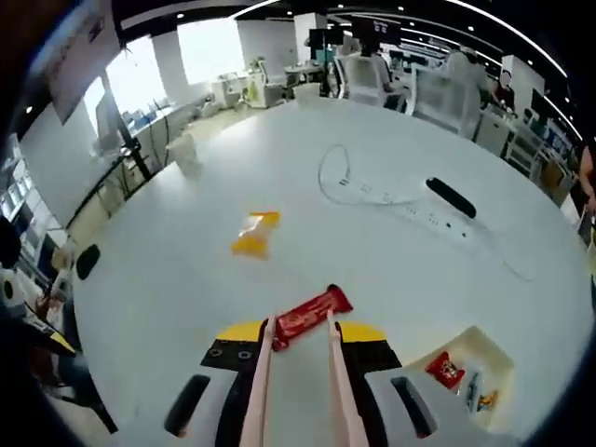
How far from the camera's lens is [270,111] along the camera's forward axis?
2.237ft

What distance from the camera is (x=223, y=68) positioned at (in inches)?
123.99

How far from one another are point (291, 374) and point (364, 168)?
369 millimetres

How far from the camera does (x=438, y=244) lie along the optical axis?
24.4 centimetres

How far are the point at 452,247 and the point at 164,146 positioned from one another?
2.297 meters

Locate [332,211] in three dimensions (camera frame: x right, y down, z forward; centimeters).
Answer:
(4.9, -2.9, 30.0)

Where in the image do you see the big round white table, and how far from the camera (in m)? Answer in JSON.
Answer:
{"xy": [391, 140], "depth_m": 0.458}

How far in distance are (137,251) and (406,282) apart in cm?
44.7

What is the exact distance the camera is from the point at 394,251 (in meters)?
0.245

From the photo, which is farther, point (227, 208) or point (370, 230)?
point (227, 208)

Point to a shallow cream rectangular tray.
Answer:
(488,346)

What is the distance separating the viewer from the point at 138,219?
13.40 inches

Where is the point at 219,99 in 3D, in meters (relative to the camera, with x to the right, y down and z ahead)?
(-1.759, -2.845, 3.333)

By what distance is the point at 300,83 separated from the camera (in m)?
3.032

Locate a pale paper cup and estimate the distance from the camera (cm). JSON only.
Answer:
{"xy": [184, 152], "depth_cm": 40.2}

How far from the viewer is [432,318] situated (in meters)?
0.180

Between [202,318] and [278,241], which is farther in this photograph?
[278,241]

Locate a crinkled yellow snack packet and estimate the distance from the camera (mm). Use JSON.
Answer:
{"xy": [254, 234], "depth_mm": 255}

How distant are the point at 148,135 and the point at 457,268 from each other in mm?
2292

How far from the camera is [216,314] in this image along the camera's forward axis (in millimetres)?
210

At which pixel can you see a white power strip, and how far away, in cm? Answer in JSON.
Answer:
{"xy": [410, 207], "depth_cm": 29.5}

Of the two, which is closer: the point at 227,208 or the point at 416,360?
the point at 416,360

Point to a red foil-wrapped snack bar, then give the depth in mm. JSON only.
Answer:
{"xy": [308, 315], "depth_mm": 194}
